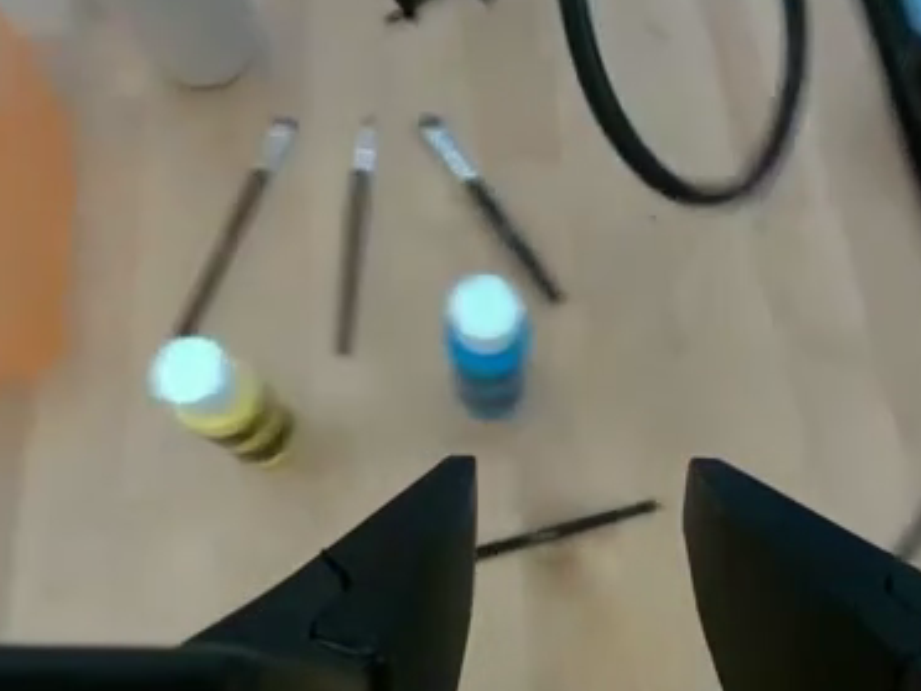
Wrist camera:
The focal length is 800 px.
> Would the yellow bottle near (226, 404) make it through a 2 cm-wide passage?
no
> Please estimate how far the yellow bottle near (226, 404) lies from the blue bottle near (484, 320). (in cm) No need to be exact. Just the number.
10
> How far is the yellow bottle near (226, 404) from me, looking through this camera? (in cm) No need to be exact. Just the number.
31
> From this vantage point, how far off is the blue bottle near (484, 320)? (in cm) No need to be exact. Just the number.
30
